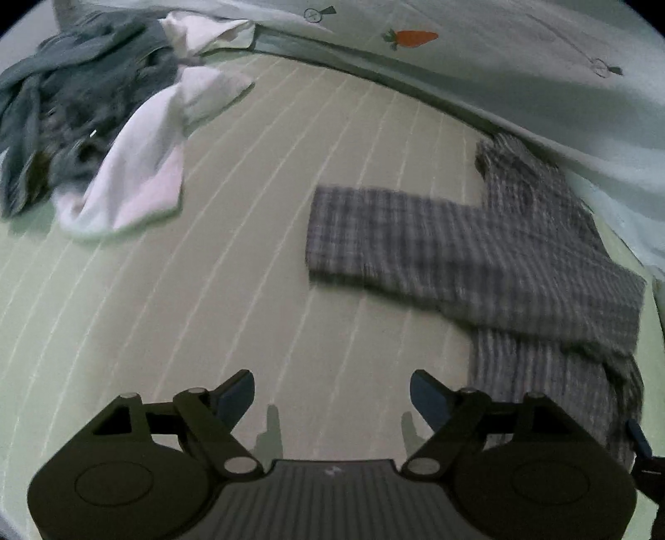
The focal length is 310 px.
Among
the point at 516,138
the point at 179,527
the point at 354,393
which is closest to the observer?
the point at 179,527

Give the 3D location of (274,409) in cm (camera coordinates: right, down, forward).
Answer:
(-3.9, 6.9, 20.0)

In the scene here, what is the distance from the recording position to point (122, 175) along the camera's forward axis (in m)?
0.213

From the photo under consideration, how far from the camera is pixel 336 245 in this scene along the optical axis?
0.233m

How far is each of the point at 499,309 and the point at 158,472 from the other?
0.246m

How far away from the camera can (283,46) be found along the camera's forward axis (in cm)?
36.4

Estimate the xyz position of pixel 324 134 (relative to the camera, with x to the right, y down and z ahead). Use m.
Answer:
(-0.008, -0.193, 0.311)

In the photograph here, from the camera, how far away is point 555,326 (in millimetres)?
213

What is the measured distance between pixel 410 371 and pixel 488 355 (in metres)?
0.066

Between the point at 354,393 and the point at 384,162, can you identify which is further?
the point at 384,162

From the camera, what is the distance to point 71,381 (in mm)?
172

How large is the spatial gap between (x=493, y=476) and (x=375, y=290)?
0.661ft

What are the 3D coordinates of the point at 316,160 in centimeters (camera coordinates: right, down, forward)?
(-1.6, -14.8, 29.2)

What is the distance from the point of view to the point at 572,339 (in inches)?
8.27

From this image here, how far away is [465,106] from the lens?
360 mm

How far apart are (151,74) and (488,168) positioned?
42.2cm

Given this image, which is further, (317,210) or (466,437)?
(317,210)

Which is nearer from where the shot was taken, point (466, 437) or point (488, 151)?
point (466, 437)

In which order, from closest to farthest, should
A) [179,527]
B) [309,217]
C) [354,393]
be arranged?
[179,527] < [354,393] < [309,217]

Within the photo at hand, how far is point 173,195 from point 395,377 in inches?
9.48

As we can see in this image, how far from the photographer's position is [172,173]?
0.249 meters

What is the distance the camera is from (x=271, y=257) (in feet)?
0.793

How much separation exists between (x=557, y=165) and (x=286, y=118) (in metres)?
0.421
